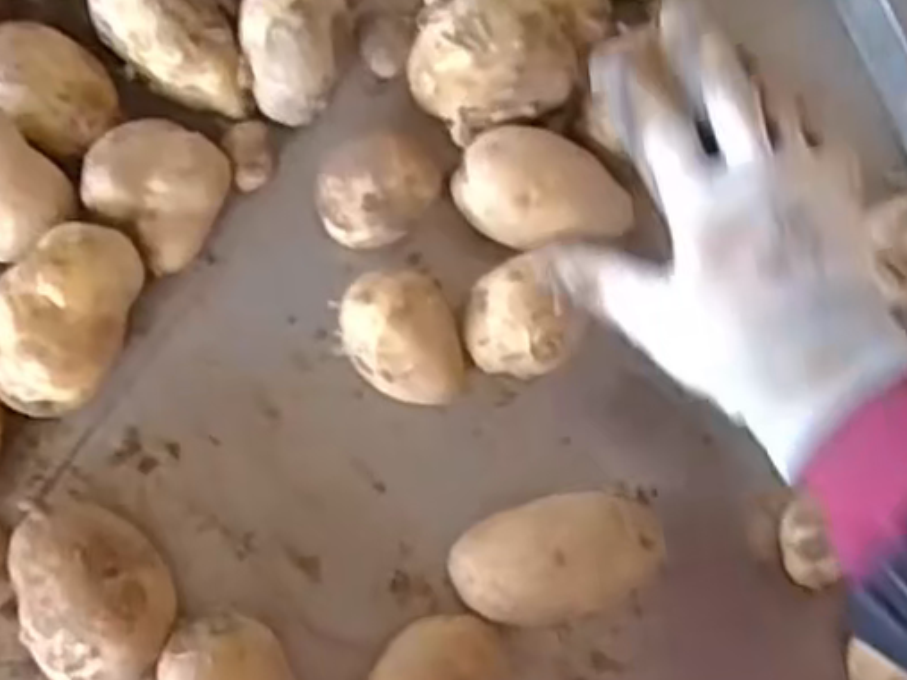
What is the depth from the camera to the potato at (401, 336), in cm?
54.9
